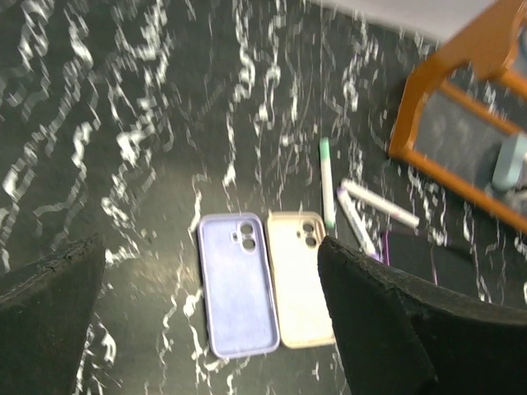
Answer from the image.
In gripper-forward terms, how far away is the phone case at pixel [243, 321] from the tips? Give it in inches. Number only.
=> 2.5
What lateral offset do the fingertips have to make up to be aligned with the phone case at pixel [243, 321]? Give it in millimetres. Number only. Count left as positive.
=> -32
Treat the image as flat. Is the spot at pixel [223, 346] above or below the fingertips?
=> below
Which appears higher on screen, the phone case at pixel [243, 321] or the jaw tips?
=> the jaw tips
